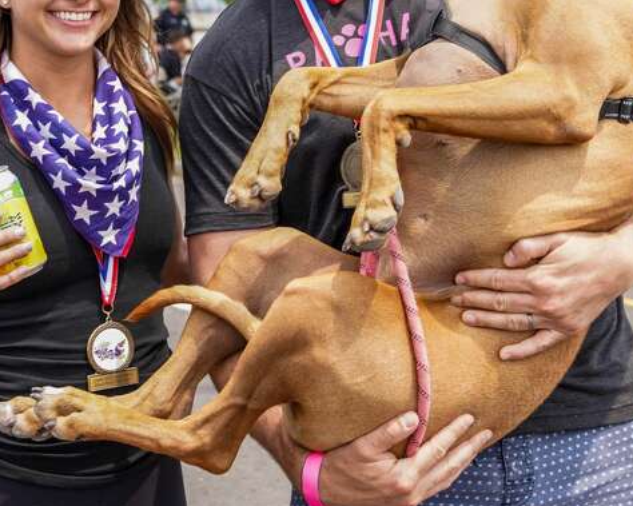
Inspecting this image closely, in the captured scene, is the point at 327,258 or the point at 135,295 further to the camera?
the point at 135,295

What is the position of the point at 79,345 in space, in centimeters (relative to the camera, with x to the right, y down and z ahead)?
(-45, 17, 228)

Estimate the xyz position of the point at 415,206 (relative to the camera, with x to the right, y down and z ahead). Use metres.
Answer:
(0.17, -0.08, 2.08)

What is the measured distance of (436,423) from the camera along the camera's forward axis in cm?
195

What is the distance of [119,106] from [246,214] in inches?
15.5

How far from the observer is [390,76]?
2115 millimetres

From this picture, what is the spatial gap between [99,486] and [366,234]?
0.77 m

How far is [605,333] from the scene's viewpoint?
7.26ft

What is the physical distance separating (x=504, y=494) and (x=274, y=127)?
744mm

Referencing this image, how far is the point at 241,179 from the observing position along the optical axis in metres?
2.02

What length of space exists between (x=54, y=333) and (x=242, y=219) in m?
0.42

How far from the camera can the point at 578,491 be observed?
6.92ft

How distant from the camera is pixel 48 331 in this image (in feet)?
7.42

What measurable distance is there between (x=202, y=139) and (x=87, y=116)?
0.28 metres

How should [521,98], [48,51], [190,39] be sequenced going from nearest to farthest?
[521,98] → [48,51] → [190,39]

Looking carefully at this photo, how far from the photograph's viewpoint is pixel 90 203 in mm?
2248

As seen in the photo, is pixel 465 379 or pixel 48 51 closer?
pixel 465 379

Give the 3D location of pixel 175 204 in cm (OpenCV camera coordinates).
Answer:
(-30, -10, 254)

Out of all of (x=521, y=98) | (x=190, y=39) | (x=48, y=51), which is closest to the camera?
(x=521, y=98)

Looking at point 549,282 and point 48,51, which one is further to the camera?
point 48,51

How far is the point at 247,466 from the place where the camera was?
511 cm

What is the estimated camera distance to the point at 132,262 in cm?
235

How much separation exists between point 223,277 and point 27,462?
1.68ft
